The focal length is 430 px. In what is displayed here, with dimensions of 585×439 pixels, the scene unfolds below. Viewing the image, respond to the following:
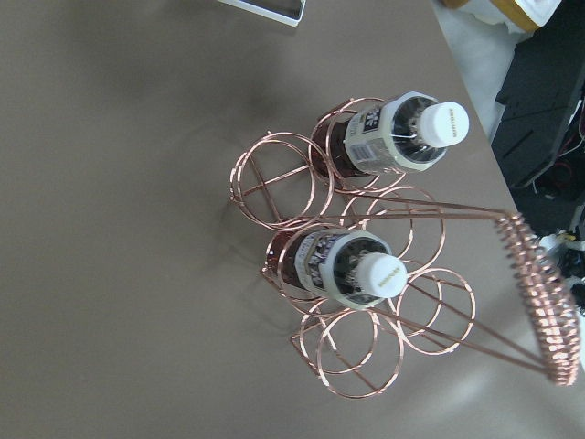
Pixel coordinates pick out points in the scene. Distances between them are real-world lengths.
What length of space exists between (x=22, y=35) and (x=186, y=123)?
17.3cm

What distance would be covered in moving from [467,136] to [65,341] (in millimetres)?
525

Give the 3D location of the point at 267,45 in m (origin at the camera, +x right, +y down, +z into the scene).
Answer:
(-0.028, -0.196, 0.471)

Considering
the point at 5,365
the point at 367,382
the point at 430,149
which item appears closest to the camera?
the point at 430,149

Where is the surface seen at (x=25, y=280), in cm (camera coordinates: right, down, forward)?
(-26.9, 5.9, 42.6)

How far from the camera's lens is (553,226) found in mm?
585

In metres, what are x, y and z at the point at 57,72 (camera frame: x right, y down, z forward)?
(-0.234, -0.148, 0.421)

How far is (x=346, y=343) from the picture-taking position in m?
0.520

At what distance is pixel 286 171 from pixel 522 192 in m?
0.353

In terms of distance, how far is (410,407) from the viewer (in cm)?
54.9

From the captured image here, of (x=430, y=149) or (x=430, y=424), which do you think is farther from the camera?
(x=430, y=424)

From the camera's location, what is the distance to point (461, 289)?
1.829ft

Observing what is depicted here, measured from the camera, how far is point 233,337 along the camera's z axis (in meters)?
0.484

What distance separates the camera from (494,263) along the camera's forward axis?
567 mm

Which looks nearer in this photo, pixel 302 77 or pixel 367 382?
pixel 302 77

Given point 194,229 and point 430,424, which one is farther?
point 430,424

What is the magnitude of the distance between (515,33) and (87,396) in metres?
0.772

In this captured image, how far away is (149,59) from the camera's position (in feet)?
1.449

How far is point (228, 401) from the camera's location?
487 millimetres

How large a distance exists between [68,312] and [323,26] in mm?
416

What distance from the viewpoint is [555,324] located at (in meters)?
0.239

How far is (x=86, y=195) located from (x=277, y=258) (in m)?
0.206

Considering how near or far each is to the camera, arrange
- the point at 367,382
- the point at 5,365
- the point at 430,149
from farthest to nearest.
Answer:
1. the point at 367,382
2. the point at 5,365
3. the point at 430,149
